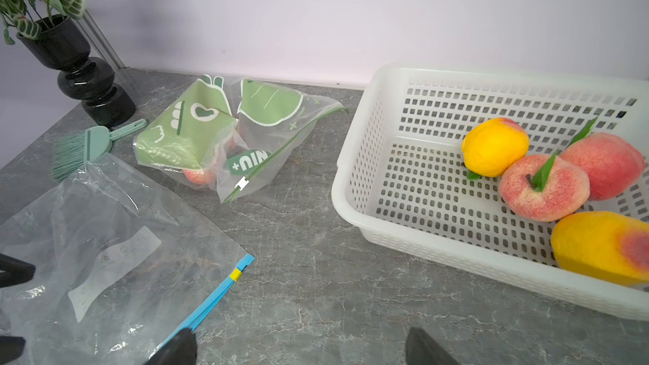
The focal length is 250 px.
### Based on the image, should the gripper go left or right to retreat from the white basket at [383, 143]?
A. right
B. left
B. left

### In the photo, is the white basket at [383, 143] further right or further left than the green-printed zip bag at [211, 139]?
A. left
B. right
B. right

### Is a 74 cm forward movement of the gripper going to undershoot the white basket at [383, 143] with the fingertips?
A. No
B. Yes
A. No

